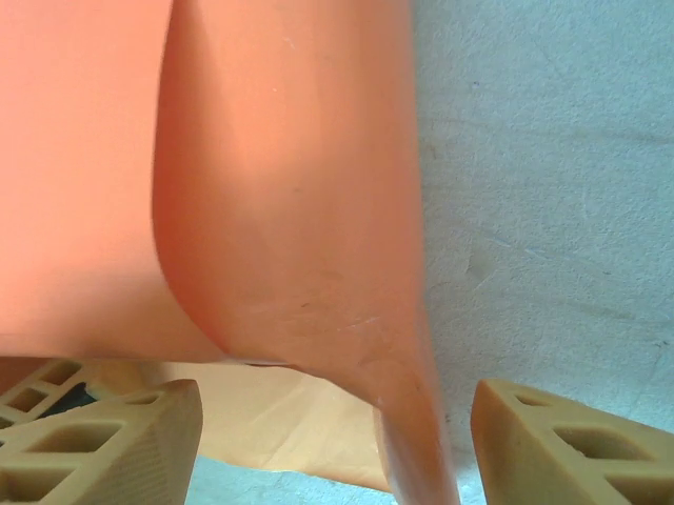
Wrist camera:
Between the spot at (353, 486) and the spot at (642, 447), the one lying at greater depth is the spot at (353, 486).
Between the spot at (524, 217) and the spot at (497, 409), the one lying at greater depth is the spot at (524, 217).
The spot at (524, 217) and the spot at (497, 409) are 55 mm apart.
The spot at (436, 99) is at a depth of 119 mm.
